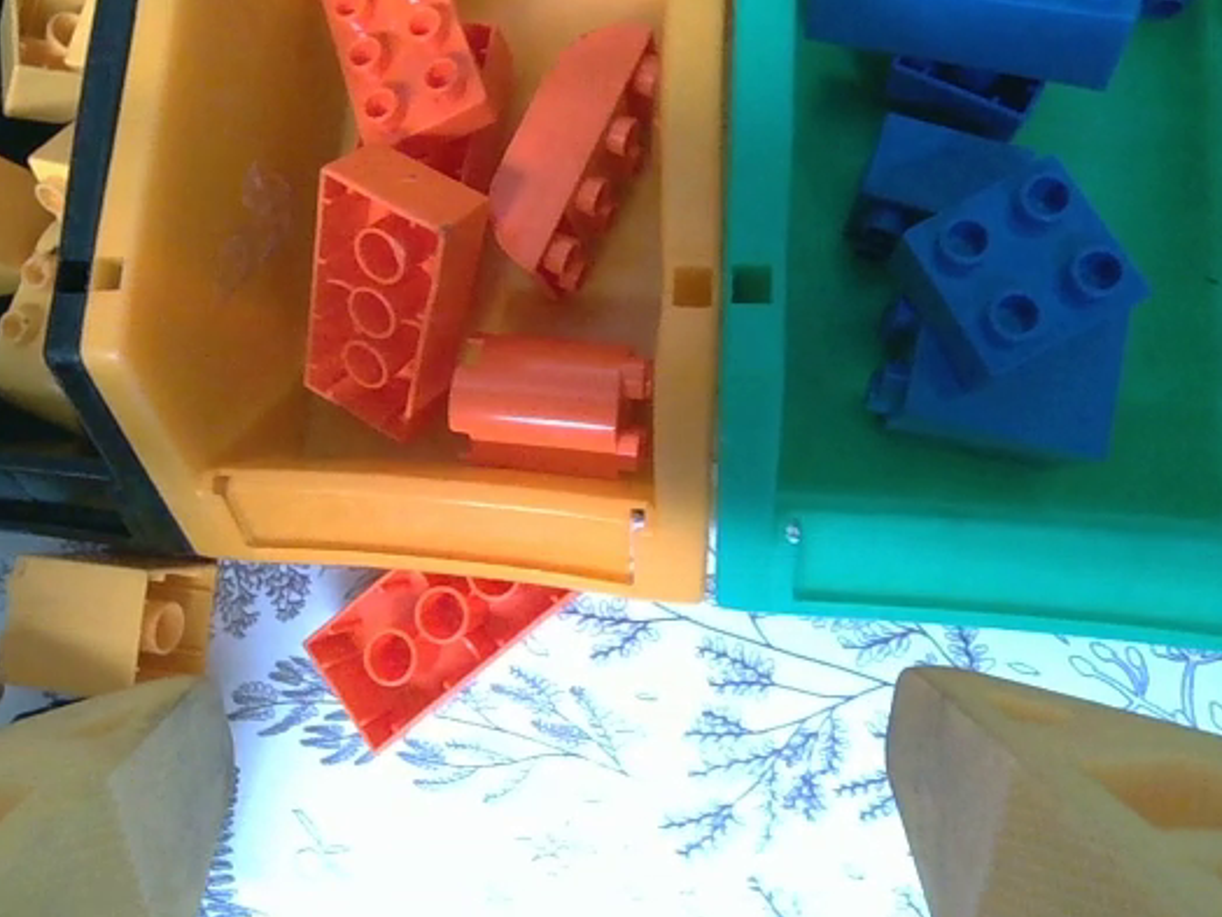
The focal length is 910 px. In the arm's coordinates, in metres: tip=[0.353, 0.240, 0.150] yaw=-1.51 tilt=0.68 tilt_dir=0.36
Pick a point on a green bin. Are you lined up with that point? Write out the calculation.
Green bin: at (1192, 299)
Where the gripper would land if lowered vertically: (681, 624)
Gap right in the picture ≈ 0.120 m
Gap up in the picture ≈ 0.071 m
Picture right, in the arm's axes = (cos(yaw), sin(yaw)) = (cos(-1.51), sin(-1.51)) = (0.061, -0.998)
Picture up, in the arm's axes = (-sin(yaw), cos(yaw)) = (0.998, 0.061)
Move = gap right × picture right + gap up × picture up = 0.120 × (0.061, -0.998) + 0.071 × (0.998, 0.061) = (0.078, -0.115) m
Goal = tip + move = (0.353, 0.240) + (0.078, -0.115) = (0.431, 0.125) m
Length of the move = √(0.078² + (-0.115)²) = 0.139 m
Lined up (within 0.02 m)? 0.139 ≥ 0.02, so no
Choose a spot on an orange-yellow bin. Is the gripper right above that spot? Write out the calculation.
Orange-yellow bin: at (239, 66)
Where the gripper would land if lowered vertically: (681, 624)
Gap right in the picture ≈ -0.088 m
Gap up in the picture ≈ 0.125 m
Picture right, in the arm's axes = (cos(yaw), sin(yaw)) = (cos(-1.51), sin(-1.51)) = (0.061, -0.998)
Picture up, in the arm's axes = (-sin(yaw), cos(yaw)) = (0.998, 0.061)
Move = gap right × picture right + gap up × picture up = -0.088 × (0.061, -0.998) + 0.125 × (0.998, 0.061) = (0.119, 0.095) m
Goal = tip + move = (0.353, 0.240) + (0.119, 0.095) = (0.472, 0.335) m
Length of the move = √(0.119² + 0.095²) = 0.152 m
Lined up (within 0.02 m)? 0.152 ≥ 0.02, so no
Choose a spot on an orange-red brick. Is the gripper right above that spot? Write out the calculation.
Orange-red brick: at (416, 647)
Where the gripper would land if lowered vertically: (681, 624)
Gap right in the picture ≈ -0.060 m
Gap up in the picture ≈ -0.004 m
Picture right, in the arm's axes = (cos(yaw), sin(yaw)) = (cos(-1.51), sin(-1.51)) = (0.061, -0.998)
Picture up, in the arm's axes = (-sin(yaw), cos(yaw)) = (0.998, 0.061)
Move = gap right × picture right + gap up × picture up = -0.060 × (0.061, -0.998) + (-0.004) × (0.998, 0.061) = (-0.008, 0.060) m
Goal = tip + move = (0.353, 0.240) + (-0.008, 0.060) = (0.345, 0.300) m
Length of the move = √((-0.008)² + 0.060²) = 0.061 m
Lined up (within 0.02 m)? 0.061 ≥ 0.02, so no
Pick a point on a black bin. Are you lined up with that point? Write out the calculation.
Black bin: at (68, 304)
Where the gripper would land if lowered vertically: (681, 624)
Gap right in the picture ≈ -0.110 m
Gap up in the picture ≈ 0.066 m
Picture right, in the arm's axes = (cos(yaw), sin(yaw)) = (cos(-1.51), sin(-1.51)) = (0.061, -0.998)
Picture up, in the arm's axes = (-sin(yaw), cos(yaw)) = (0.998, 0.061)
Move = gap right × picture right + gap up × picture up = -0.110 × (0.061, -0.998) + 0.066 × (0.998, 0.061) = (0.059, 0.114) m
Goal = tip + move = (0.353, 0.240) + (0.059, 0.114) = (0.412, 0.354) m
Length of the move = √(0.059² + 0.114²) = 0.128 m
Lined up (within 0.02 m)? 0.128 ≥ 0.02, so no
